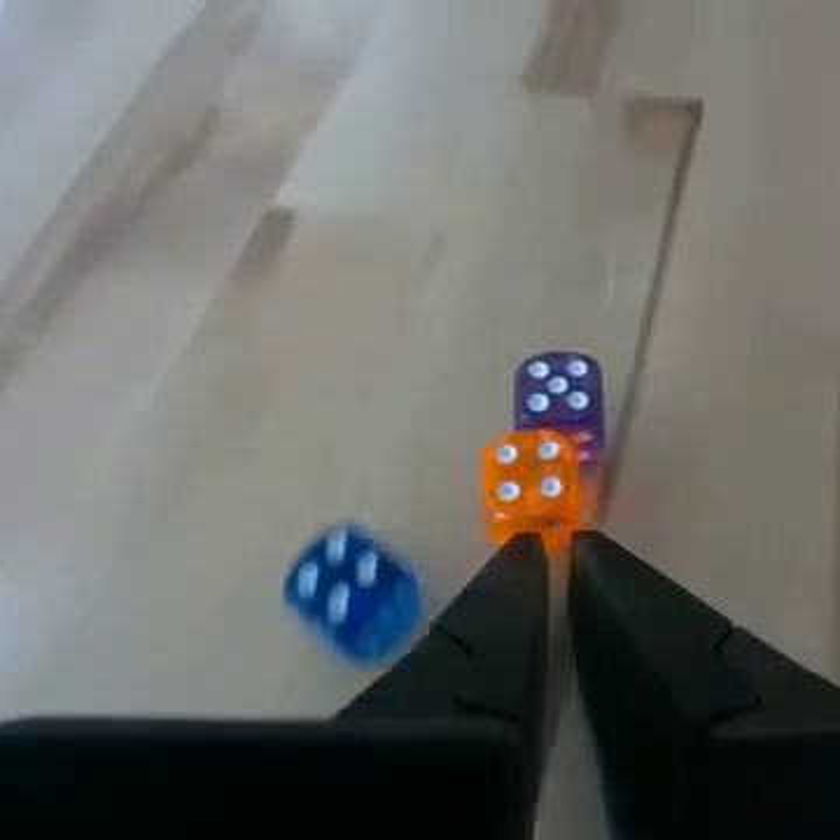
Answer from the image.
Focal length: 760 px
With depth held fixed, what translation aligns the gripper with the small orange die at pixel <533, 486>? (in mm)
Left: 4 mm, up: 11 mm
